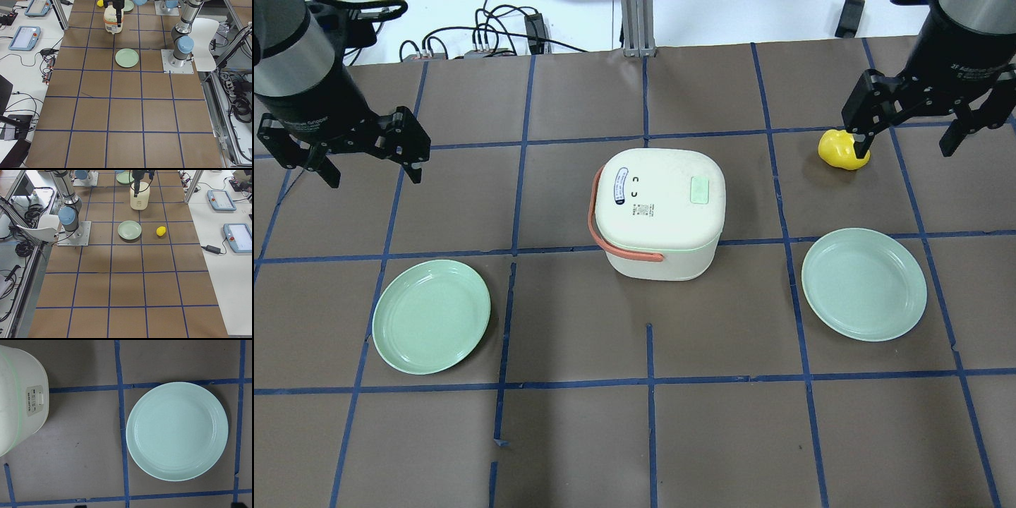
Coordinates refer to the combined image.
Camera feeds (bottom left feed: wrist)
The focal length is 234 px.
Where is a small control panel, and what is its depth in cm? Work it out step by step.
Position in the image: (34, 401)
Edges: (34, 386), (35, 413)
Span in the image = sqrt((35 - 34)^2 + (413 - 386)^2) = 27 px
Real span ≈ 4.2 cm
Distance from the camera = focal length * real span / span in the image = 234 * 4.2 / 27 = 36.4 cm
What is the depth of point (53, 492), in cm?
50.7
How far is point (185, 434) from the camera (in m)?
0.481
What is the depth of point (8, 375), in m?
0.294
